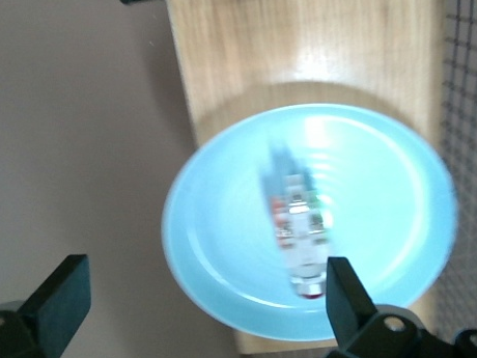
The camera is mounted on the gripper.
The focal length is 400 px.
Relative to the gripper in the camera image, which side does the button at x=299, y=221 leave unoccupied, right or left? left
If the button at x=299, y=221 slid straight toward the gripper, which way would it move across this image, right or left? left
